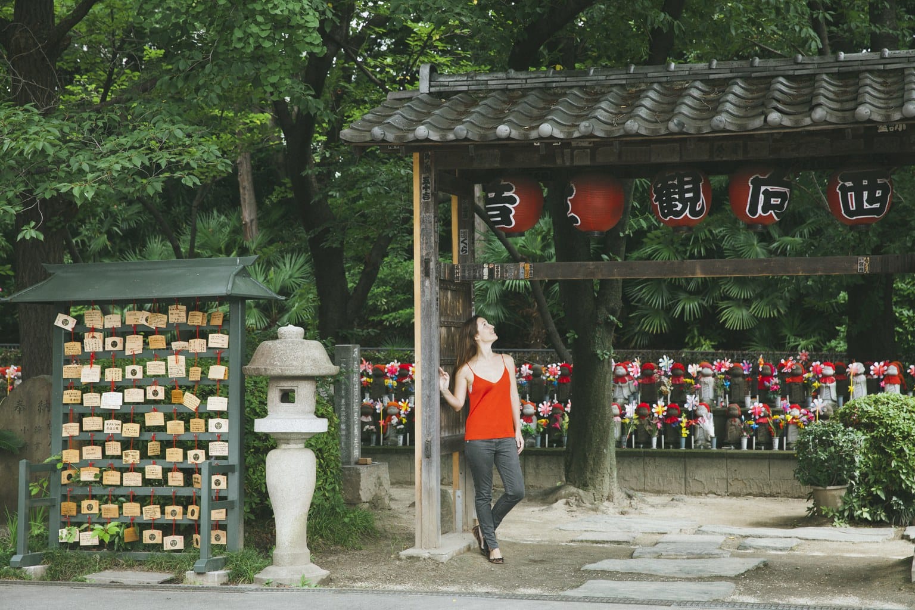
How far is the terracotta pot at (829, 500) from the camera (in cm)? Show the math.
Endpoints: (811, 490), (846, 490)
Actual size ~ 37.7 cm
Apparent size = 846 - 811 = 35 px
Focal length ~ 940 px
Depth = focal length * actual size / apparent size = 940 * 37.7 / 35 = 1012.5 cm
